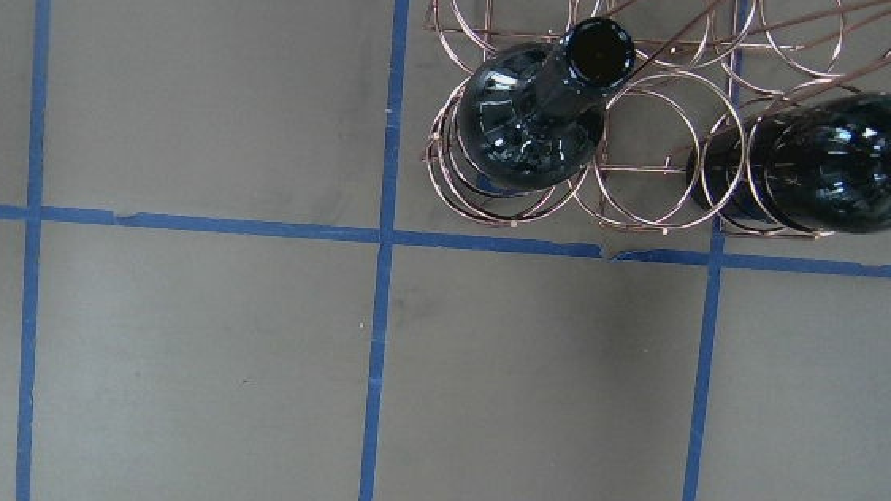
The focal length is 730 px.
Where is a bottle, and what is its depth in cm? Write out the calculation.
Location: (533, 102)
Edge pixels: (528, 43), (576, 172)
Apparent size = √((576 − 528)² + (172 − 43)²) = 138 px
True size ≈ 6.6 cm
Depth = focal length × true size ÷ apparent size = 730 × 6.6 ÷ 138 = 34.9 cm
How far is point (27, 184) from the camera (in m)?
0.505
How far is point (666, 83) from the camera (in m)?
0.514
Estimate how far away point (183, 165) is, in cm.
50.8
